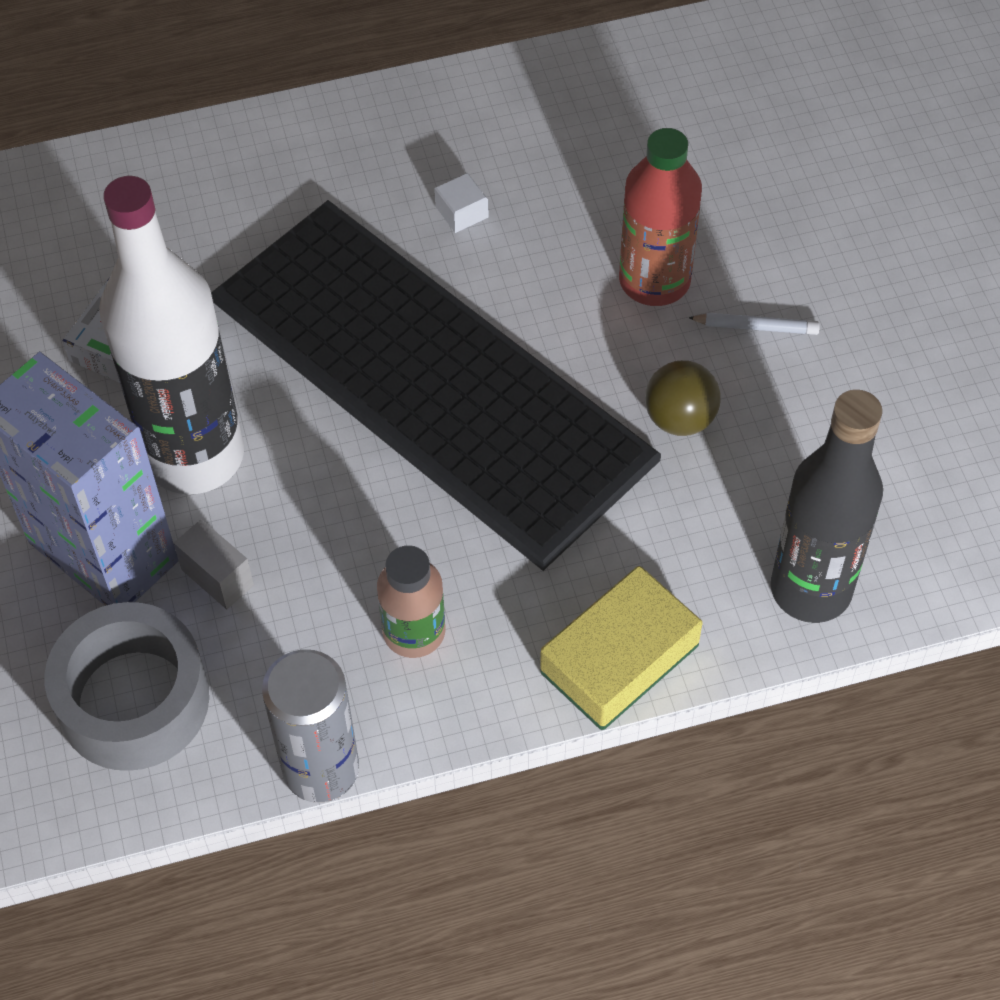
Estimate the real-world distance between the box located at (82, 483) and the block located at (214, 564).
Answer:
0.15 metres
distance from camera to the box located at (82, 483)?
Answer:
1.29 metres
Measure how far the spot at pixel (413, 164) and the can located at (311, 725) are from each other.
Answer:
0.58 metres
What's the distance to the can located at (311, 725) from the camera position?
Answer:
1.26 metres
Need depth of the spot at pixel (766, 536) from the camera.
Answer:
1.47 metres
